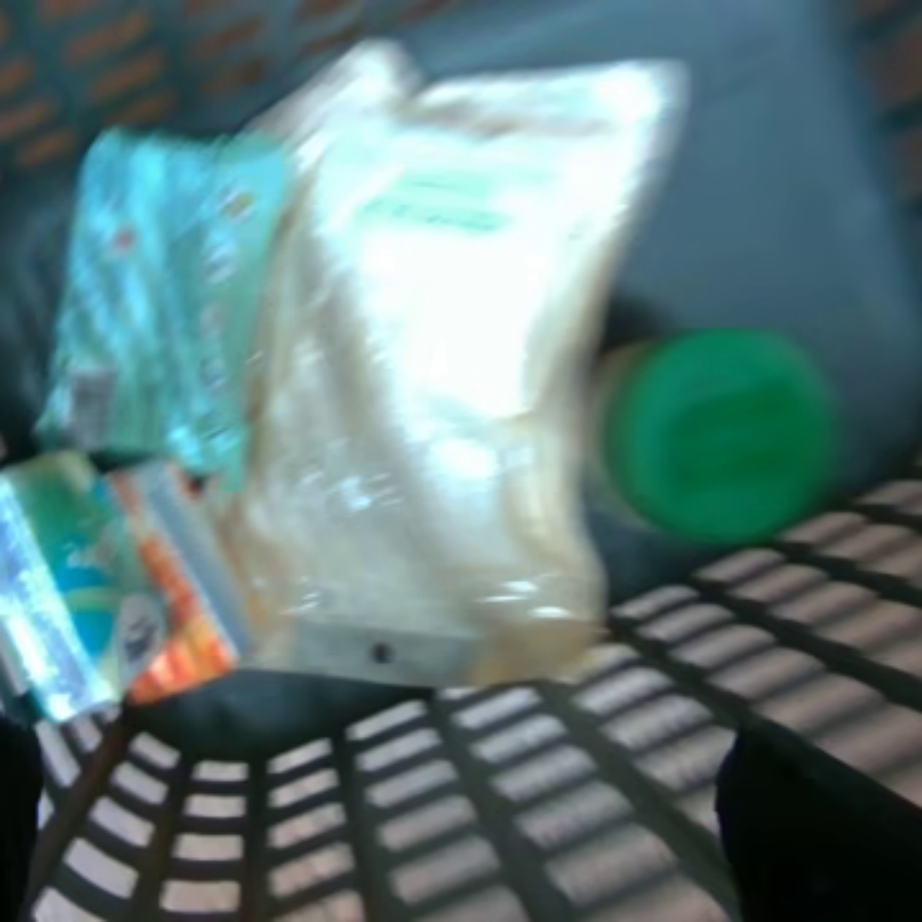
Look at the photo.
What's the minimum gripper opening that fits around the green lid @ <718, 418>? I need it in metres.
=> About 0.067 metres.
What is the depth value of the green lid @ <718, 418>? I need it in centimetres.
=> It's roughly 24.5 centimetres from the lens.
